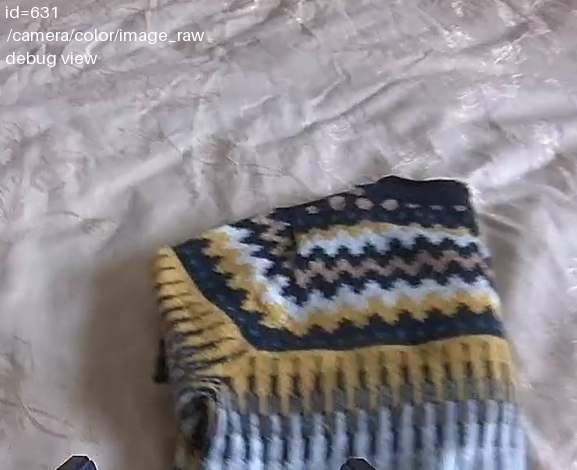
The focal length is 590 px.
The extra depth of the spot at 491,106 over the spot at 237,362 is 255 mm.
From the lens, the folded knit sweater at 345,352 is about 335 mm away.
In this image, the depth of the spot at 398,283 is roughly 370 mm.
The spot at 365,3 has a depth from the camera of 774 mm.
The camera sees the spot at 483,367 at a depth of 321 mm.
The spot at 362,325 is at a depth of 348 mm.
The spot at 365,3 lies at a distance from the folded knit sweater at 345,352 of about 593 mm.
